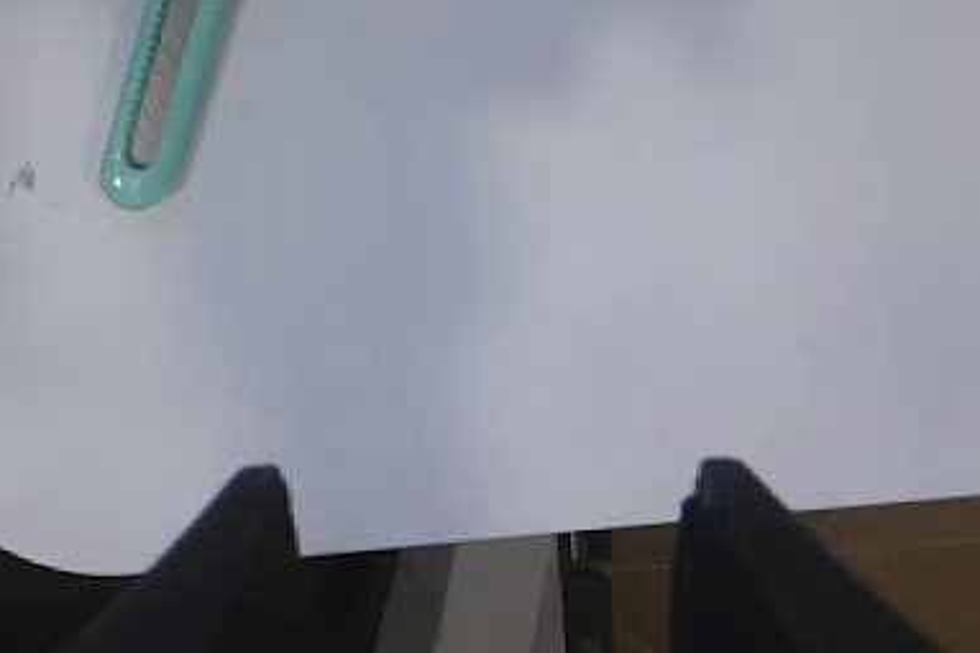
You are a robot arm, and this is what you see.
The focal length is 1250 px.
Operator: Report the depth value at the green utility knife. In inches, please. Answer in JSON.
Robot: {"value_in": 10.6}
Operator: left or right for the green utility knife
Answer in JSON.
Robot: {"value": "left"}
